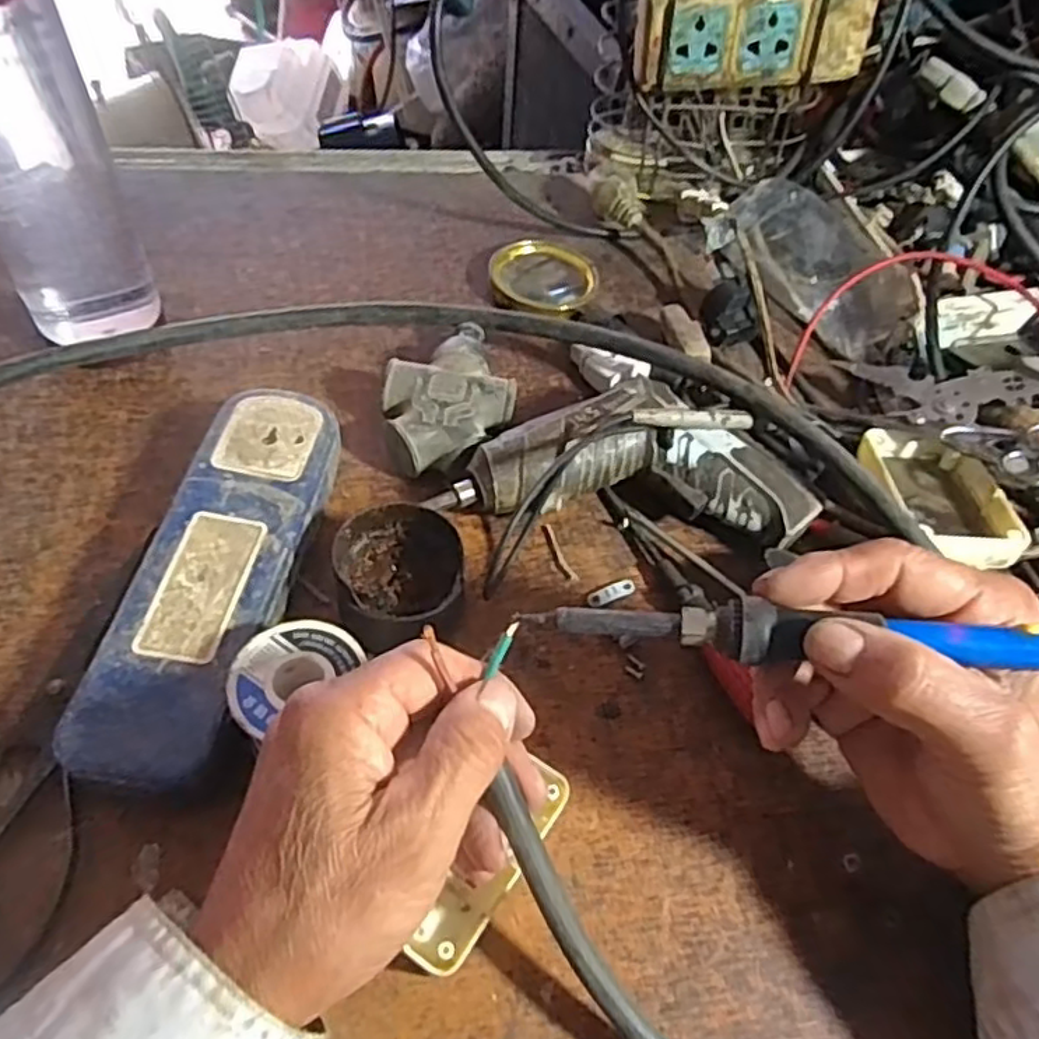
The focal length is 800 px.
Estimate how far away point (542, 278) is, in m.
0.493
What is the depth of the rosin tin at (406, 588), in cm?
36.8
